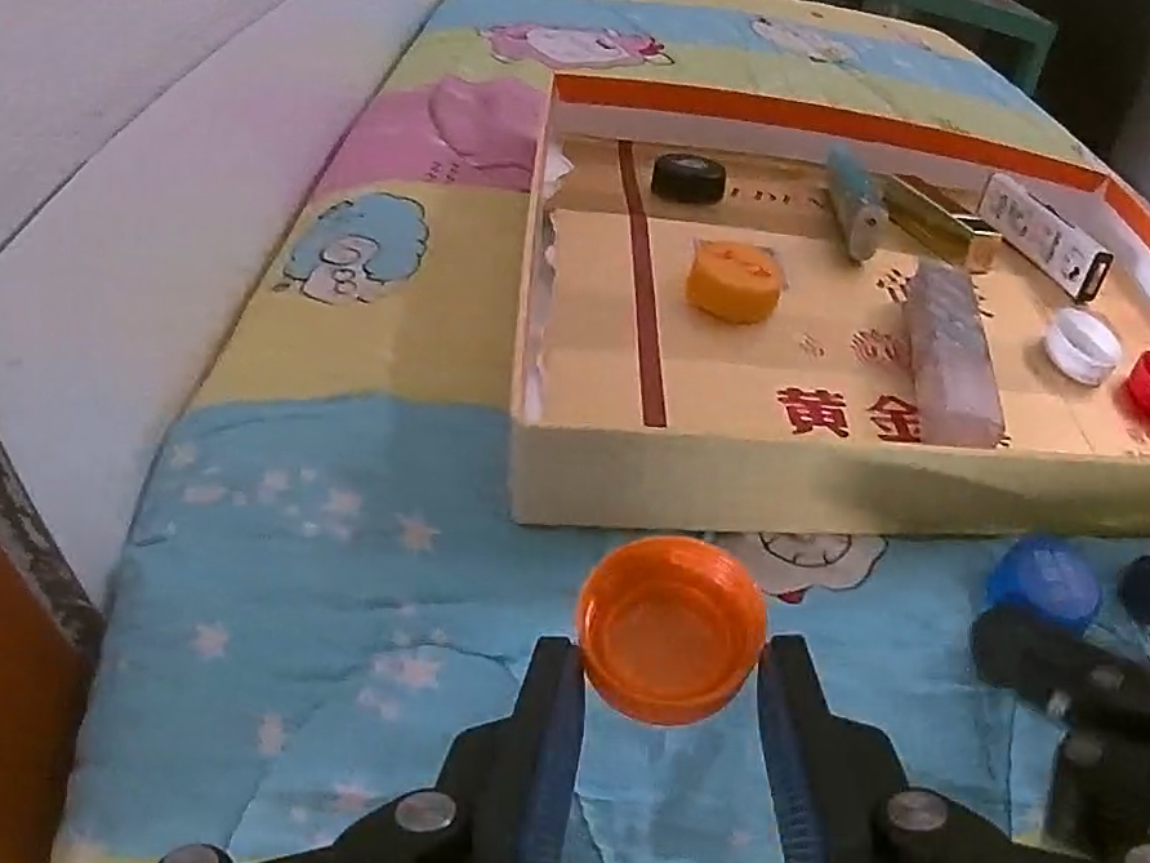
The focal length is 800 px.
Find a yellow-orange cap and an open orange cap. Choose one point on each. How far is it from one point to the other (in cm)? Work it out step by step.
Yellow-orange cap: at (732, 277), depth ≈ 24.2 cm
Open orange cap: at (672, 628), depth ≈ 12.6 cm
Gap in the image plane ≈ 8.5 cm
Depth gap = 24.2 - 12.6 = 11.6 cm
Total distance = √(gap in the image plane² + depth gap²) = √(8.5² + 11.6²) = 14.4 cm
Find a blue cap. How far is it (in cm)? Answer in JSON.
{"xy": [1046, 581], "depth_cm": 18.1}
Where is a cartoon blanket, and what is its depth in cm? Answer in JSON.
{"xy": [324, 652], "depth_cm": 15.2}
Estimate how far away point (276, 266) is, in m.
0.25
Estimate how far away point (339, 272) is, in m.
0.24
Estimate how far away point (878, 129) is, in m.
0.35
